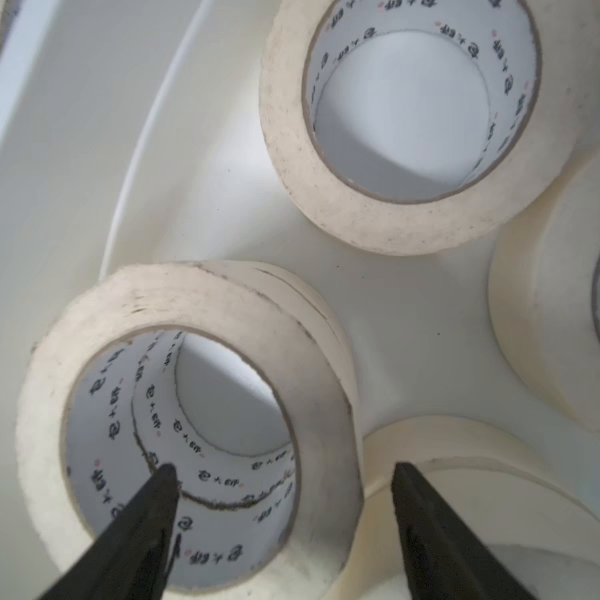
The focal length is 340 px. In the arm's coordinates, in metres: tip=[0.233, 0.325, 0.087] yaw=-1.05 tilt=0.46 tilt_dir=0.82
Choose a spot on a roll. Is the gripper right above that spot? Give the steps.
Roll: at (269, 509)
Spot straight below the gripper: (293, 475)
Gap right in the picture ≈ -0.012 m
Gap up in the picture ≈ -0.025 m
Picture right, in the arm's axes = (cos(yaw), sin(yaw)) = (cos(-1.05), sin(-1.05)) = (0.498, -0.867)
Picture up, in the arm's axes = (-sin(yaw), cos(yaw)) = (0.867, 0.498)
Move = gap right × picture right + gap up × picture up = -0.012 × (0.498, -0.867) + (-0.025) × (0.867, 0.498) = (-0.028, -0.002) m
New position = tip + move = (0.233, 0.325) + (-0.028, -0.002) = (0.205, 0.323) m
Length of the move = √((-0.028)² + (-0.002)²) = 0.028 m
Lined up (within 0.02 m)? 0.028 ≥ 0.02, so no
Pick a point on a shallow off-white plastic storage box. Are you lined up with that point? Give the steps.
Shallow off-white plastic storage box: at (115, 165)
Spot straight below the gripper: (293, 475)
Gap right in the picture ≈ -0.074 m
Gap up in the picture ≈ 0.096 m
Picture right, in the arm's axes = (cos(yaw), sin(yaw)) = (cos(-1.05), sin(-1.05)) = (0.498, -0.867)
Picture up, in the arm's axes = (-sin(yaw), cos(yaw)) = (0.867, 0.498)
Move = gap right × picture right + gap up × picture up = -0.074 × (0.498, -0.867) + 0.096 × (0.867, 0.498) = (0.046, 0.112) m
New position = tip + move = (0.233, 0.325) + (0.046, 0.112) = (0.279, 0.437) m
Length of the move = √(0.046² + 0.112²) = 0.121 m
Lined up (within 0.02 m)? 0.121 ≥ 0.02, so no
